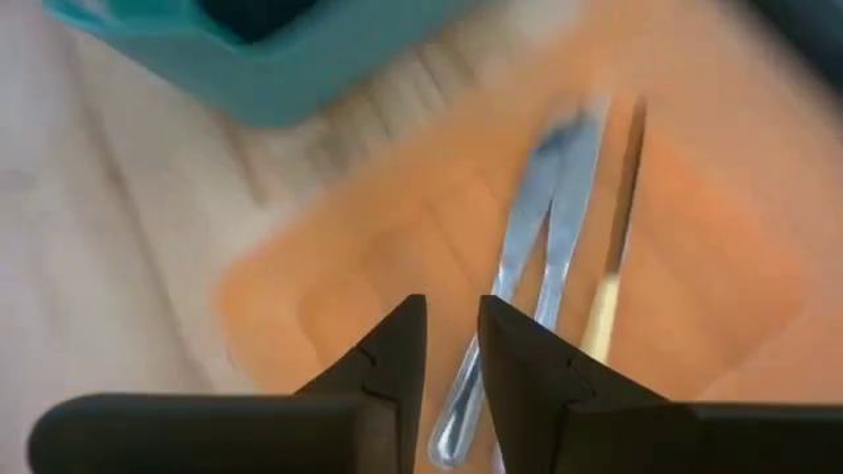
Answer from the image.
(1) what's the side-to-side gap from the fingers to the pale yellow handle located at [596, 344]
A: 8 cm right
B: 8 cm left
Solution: A: 8 cm right
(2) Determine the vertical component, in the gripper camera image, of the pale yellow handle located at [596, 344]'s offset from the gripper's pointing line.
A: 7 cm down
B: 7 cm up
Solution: A: 7 cm down
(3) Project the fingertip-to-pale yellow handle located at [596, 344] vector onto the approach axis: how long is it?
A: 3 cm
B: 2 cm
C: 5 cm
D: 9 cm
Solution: D: 9 cm
